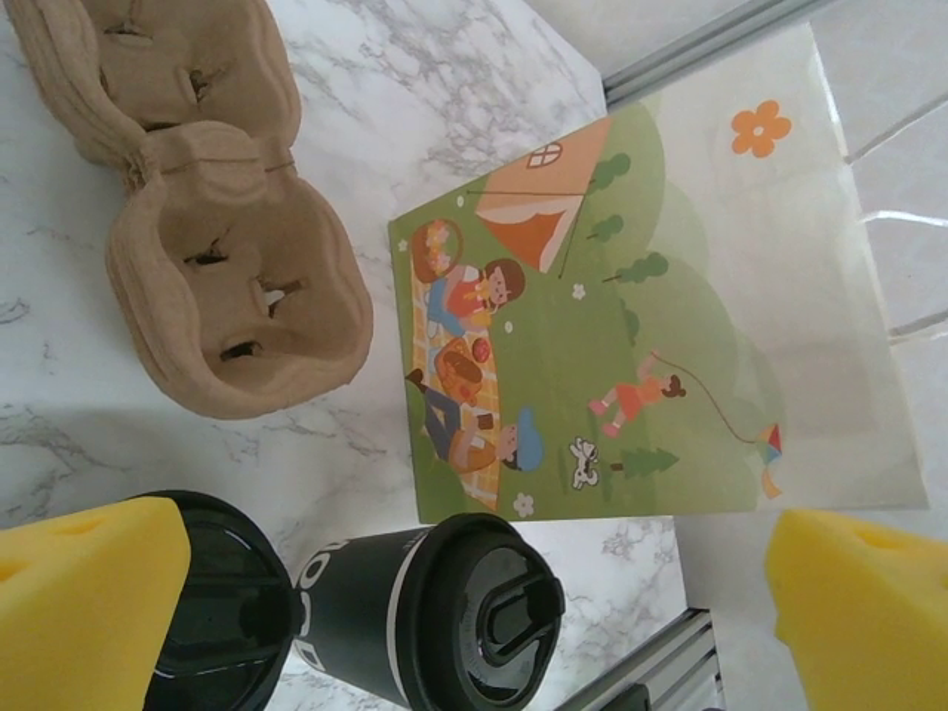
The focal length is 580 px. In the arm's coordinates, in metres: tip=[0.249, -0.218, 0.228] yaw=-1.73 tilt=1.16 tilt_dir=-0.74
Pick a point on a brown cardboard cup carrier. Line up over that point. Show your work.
Brown cardboard cup carrier: pixel (234, 274)
Where the gripper would land: (47, 548)
Offset right in the picture ≈ 0.041 m
Offset up in the picture ≈ 0.128 m
Picture right, in the arm's axes = (cos(yaw), sin(yaw)) = (cos(-1.73), sin(-1.73)) = (-0.159, -0.987)
Picture up, in the arm's axes = (-sin(yaw), cos(yaw)) = (0.987, -0.159)
Move = offset right × picture right + offset up × picture up = 0.041 × (-0.159, -0.987) + 0.128 × (0.987, -0.159) = (0.120, -0.061) m
New position = tip + move = (0.249, -0.218) + (0.120, -0.061) = (0.369, -0.279) m
Length of the move = √(0.120² + (-0.061)²) = 0.135 m
Lined up already (within 0.02 m)? 0.135 ≥ 0.02, so no
